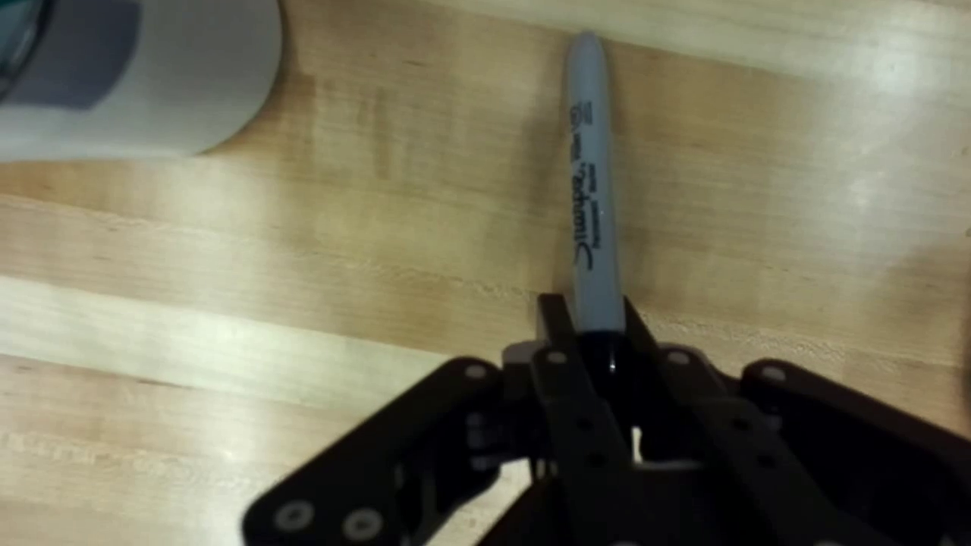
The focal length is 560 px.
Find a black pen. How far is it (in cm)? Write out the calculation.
Location: (595, 198)
Opposite edges: (585, 32), (598, 332)
Apparent span = sqrt((598 - 585)**2 + (332 - 32)**2) = 300 px
True span ~ 8.9 cm
Depth = focal length * true span / apparent span = 560 * 8.9 / 300 = 16.6 cm
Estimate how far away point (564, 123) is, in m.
0.173
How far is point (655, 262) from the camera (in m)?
0.182
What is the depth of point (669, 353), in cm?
12.9
